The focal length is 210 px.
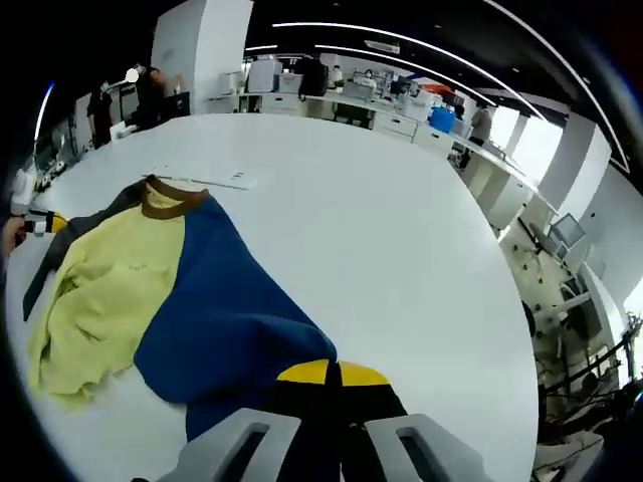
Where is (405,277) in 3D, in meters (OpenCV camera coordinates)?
(0.083, 0.018, 0.224)

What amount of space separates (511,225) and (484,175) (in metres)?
0.94

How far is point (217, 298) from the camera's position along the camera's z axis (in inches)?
6.03

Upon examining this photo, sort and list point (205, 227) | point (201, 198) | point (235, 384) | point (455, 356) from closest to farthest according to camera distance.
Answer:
point (235, 384) < point (455, 356) < point (205, 227) < point (201, 198)

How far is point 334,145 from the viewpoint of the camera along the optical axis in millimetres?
488

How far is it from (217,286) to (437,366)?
205mm

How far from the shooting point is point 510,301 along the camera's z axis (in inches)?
8.98

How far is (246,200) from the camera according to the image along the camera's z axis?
271 millimetres

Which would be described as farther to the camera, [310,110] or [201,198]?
[310,110]

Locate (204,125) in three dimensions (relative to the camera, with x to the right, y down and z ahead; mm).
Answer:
(-473, -514, 573)

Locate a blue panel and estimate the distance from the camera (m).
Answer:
[216, 301], 0.151 m

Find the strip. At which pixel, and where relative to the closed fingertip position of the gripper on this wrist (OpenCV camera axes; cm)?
(206, 179), offset (-22.2, -19.6, 17.2)

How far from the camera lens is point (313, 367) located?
0.320 ft

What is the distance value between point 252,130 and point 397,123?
1.68m

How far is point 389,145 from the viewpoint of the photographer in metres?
0.60

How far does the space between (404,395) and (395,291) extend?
0.10 m

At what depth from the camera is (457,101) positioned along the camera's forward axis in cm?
289.4

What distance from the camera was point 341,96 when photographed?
201.9 centimetres

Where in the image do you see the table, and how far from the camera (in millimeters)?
[403, 231], 280 millimeters

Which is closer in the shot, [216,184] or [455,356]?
[455,356]
